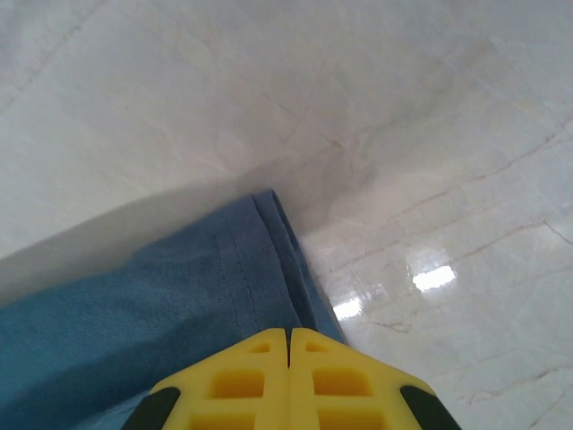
<question>At what distance from the camera does the spot at pixel (126,79) appear? Reply in plain English.</question>
<answer>11.9 centimeters from the camera.</answer>
<question>Range to the spot at pixel (529,90)? Reply in plain English.</question>
<answer>Its depth is about 11.4 centimeters.</answer>
<question>Work out how far the spot at pixel (83,210) is from the camera's viewpoint. Reply in plain English.</question>
<answer>13.4 centimeters or so.</answer>
<question>Now find how far the spot at pixel (529,90) is from the spot at pixel (126,79). Reply in plain English.</question>
<answer>About 13.4 centimeters.</answer>
<question>What is the distance between the camera and the spot at pixel (551,245)? Reply in plain English.</question>
<answer>12.8 centimeters, roughly.</answer>
<question>how far away is the spot at pixel (209,273) from the camera in this shot
Reply in plain English.</question>
<answer>Somewhere near 12.9 centimeters.</answer>
<question>Estimate depth: the spot at pixel (328,245). Reply in plain English.</question>
<answer>Around 13.3 centimeters.</answer>
